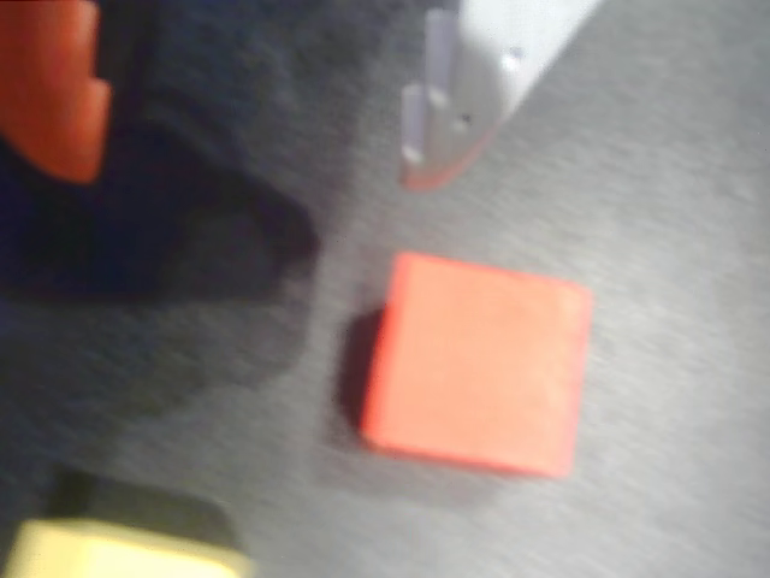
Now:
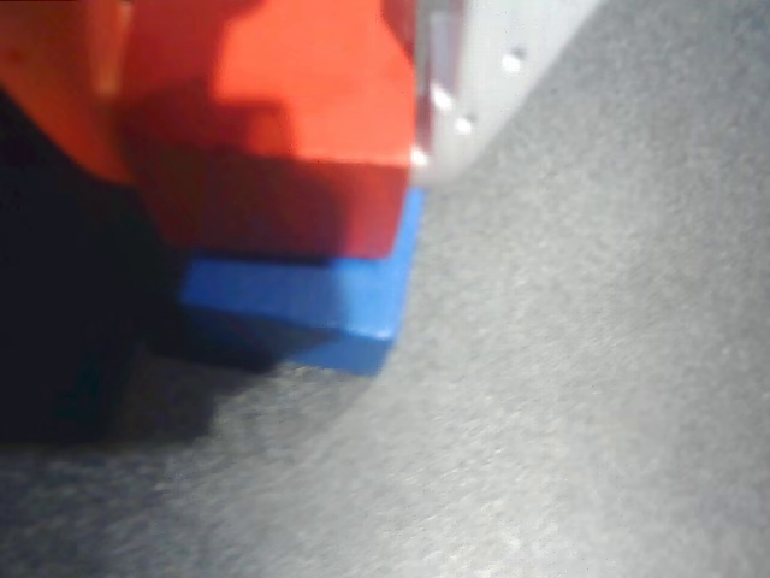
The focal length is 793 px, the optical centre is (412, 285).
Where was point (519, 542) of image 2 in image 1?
out of view
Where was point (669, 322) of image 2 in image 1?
out of view
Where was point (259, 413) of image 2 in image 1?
out of view
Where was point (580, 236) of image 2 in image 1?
out of view
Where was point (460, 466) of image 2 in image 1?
out of view
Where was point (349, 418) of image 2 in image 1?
out of view
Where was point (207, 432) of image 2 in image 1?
out of view
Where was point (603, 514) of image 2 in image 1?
out of view
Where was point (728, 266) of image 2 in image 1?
out of view
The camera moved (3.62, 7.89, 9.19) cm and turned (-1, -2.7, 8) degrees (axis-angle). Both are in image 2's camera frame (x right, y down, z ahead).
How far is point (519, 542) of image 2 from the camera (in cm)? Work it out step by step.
Match in image 1: out of view, so can't triangulate
Depth by eye ≈ 10.6 cm
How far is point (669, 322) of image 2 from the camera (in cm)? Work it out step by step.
Match in image 1: out of view, so can't triangulate
Depth by eye ≈ 12.0 cm
